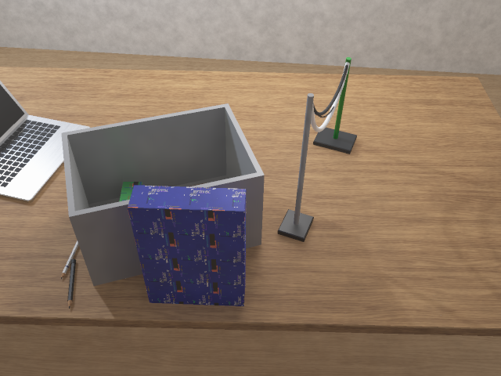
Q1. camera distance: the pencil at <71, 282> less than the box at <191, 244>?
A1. no

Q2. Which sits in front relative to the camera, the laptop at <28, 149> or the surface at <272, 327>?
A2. the surface at <272, 327>

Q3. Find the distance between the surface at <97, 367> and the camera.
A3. 1.869 m

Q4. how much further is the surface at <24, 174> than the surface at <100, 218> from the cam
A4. 0.357 m

